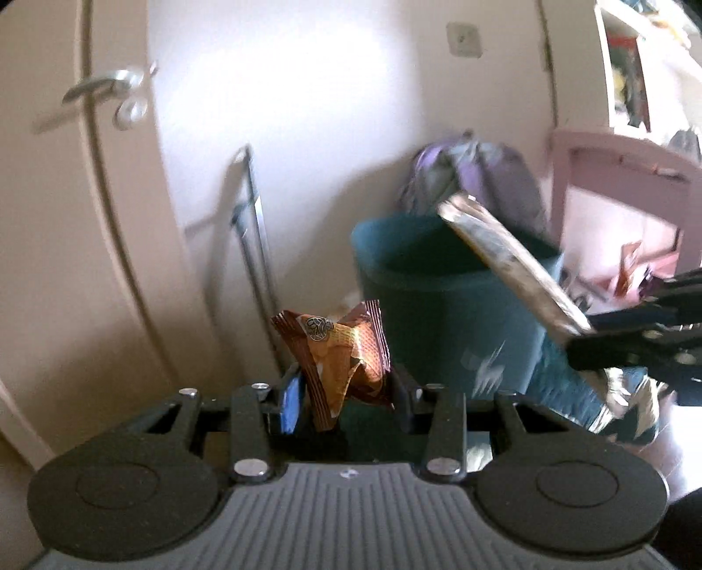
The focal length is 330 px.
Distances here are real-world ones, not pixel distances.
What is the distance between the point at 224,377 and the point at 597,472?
77.9 centimetres

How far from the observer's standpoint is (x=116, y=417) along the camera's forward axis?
63.0 centimetres

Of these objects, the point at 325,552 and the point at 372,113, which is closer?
the point at 325,552

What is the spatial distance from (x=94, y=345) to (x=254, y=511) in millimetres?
731

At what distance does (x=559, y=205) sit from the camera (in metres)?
0.749

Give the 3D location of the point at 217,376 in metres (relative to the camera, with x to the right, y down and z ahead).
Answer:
(-0.306, 0.192, 0.716)

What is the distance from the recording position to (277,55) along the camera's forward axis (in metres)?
0.534

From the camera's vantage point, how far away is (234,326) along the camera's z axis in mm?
786

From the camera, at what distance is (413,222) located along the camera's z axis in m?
0.467

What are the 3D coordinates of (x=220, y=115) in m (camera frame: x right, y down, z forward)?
(-0.262, -0.370, 0.569)

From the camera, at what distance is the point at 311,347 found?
5.40 inches

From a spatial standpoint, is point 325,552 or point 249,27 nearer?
point 325,552

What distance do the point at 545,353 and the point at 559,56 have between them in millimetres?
778

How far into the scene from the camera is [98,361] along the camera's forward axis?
1.853 ft

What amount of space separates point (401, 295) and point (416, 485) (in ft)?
0.769

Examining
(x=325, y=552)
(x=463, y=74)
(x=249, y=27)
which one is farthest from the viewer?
(x=463, y=74)

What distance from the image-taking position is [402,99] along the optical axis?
24.61 inches

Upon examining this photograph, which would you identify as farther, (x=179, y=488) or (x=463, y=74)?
(x=463, y=74)

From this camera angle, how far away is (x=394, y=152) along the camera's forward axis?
0.678m

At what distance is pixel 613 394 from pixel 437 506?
0.146m

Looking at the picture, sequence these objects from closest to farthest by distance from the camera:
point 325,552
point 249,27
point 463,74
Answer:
point 325,552
point 249,27
point 463,74

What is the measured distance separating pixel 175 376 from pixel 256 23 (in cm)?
80.0

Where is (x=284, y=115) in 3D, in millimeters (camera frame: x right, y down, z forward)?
(-131, -373, 598)
